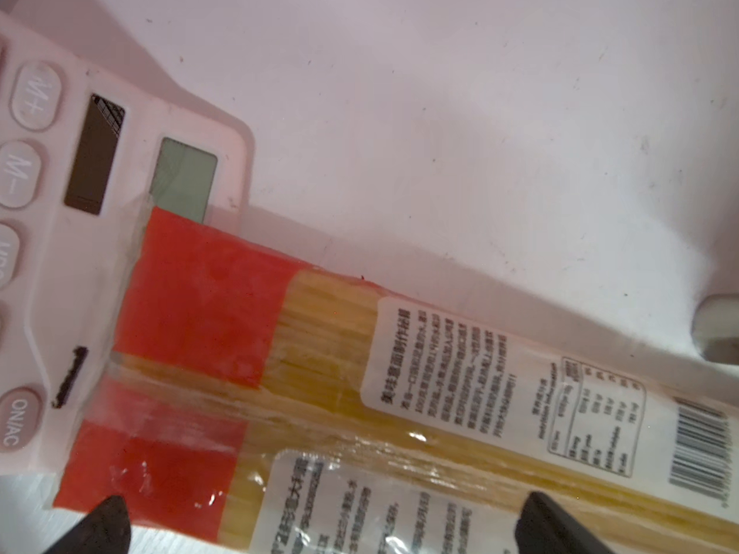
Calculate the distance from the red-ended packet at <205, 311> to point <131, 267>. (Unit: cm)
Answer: approx. 3.3 centimetres
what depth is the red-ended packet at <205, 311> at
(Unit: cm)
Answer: approx. 11.6 centimetres
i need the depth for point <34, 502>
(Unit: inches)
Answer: approx. 5.0 inches
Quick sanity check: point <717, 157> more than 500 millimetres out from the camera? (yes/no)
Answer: no
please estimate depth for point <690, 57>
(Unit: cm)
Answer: approx. 18.6 centimetres
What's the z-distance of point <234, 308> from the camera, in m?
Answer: approx. 0.118 metres
